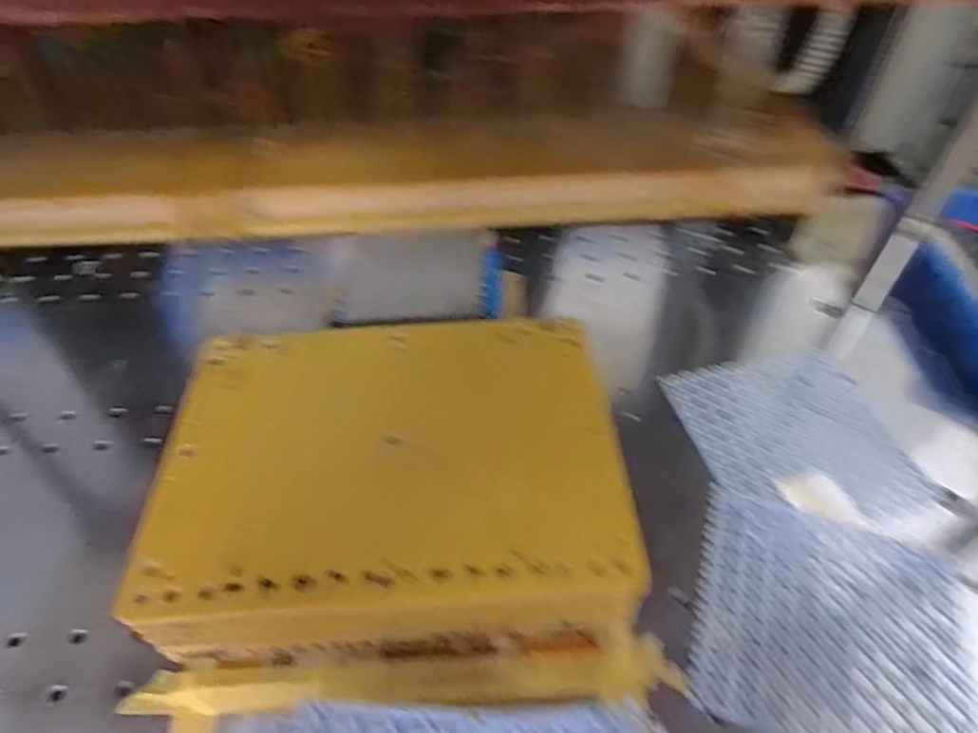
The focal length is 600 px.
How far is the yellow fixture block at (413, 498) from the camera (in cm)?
29.7
